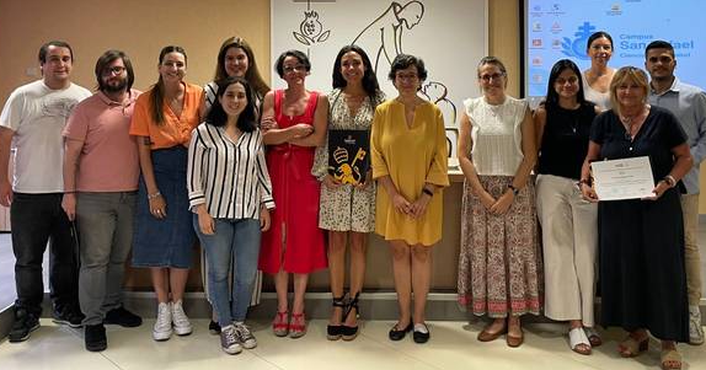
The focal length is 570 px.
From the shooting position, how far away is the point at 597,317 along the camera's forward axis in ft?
10.4

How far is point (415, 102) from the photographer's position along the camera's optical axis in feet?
9.46

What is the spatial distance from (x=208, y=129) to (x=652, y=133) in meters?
2.09

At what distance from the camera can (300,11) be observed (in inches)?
219

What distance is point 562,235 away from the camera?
289 cm

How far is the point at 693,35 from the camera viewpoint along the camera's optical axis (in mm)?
5476

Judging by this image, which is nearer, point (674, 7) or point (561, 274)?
point (561, 274)

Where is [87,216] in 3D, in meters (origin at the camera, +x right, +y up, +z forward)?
(-1.33, -0.16, 2.86)

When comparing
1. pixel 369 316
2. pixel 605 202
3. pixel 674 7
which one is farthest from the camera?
pixel 674 7

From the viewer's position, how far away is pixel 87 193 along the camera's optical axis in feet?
9.38

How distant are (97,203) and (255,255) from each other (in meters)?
0.83

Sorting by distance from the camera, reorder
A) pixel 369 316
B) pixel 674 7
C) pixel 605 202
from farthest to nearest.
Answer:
pixel 674 7 > pixel 369 316 > pixel 605 202

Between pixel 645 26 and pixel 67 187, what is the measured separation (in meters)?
5.25

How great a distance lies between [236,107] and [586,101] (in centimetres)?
175

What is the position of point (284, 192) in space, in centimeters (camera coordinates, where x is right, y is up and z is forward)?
(-36, -4, 297)

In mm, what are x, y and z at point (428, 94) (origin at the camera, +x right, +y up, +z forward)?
(748, 900, 5609)

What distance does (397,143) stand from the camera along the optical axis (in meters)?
2.83

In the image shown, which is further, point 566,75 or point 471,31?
point 471,31

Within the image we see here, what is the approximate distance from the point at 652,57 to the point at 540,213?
0.98m

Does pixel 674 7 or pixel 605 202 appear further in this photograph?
pixel 674 7

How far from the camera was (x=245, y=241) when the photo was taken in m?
2.85

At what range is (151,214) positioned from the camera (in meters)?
2.94

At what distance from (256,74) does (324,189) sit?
0.73m
